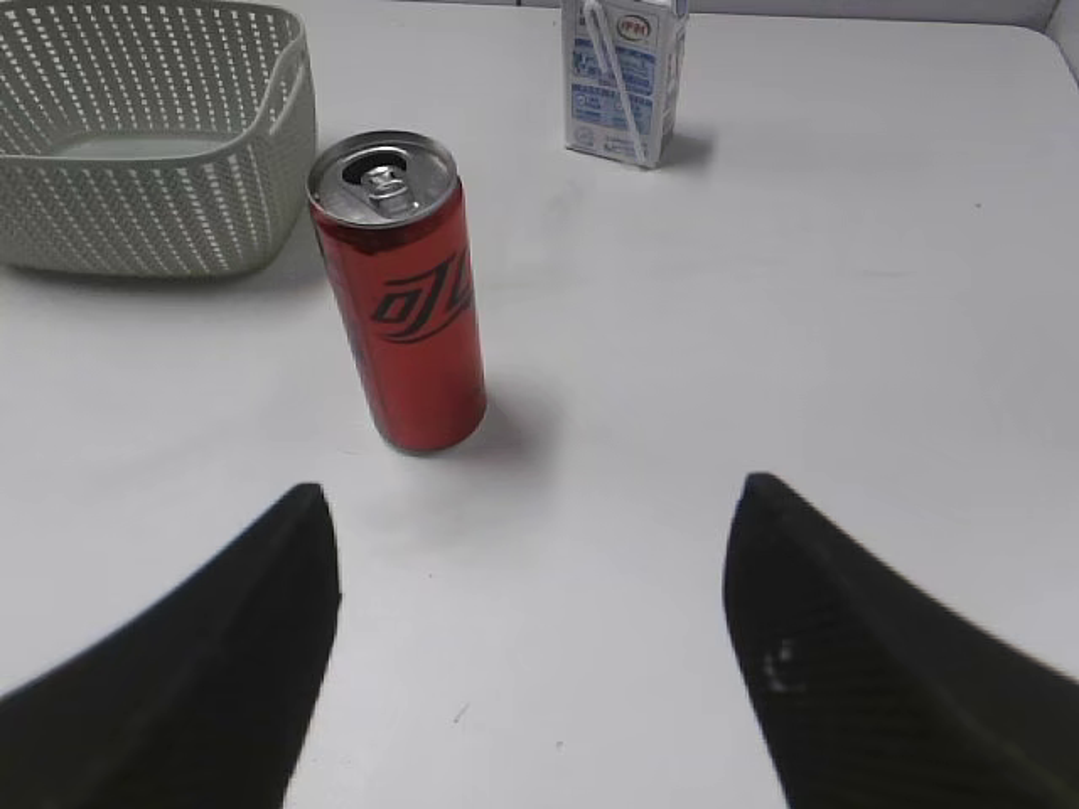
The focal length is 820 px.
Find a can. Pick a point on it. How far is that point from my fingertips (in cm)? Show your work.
Where the fingertips would meet: at (535, 547), depth ≈ 12.1 cm
Can: at (407, 310), depth ≈ 31.2 cm
Forward = object depth - fingertip depth = 31.2 - 12.1 = 19.1 cm
Right of the fingertips ≈ -5.0 cm
Down from the fingertips ≈ -4.9 cm
Total distance = sqrt(forward^2 + right^2 + down^2) = sqrt(19.1^2 + (-5.0)^2 + (-4.9)^2) = 20.3 cm
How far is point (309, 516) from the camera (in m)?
0.104
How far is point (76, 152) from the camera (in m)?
0.544
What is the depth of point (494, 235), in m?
0.480
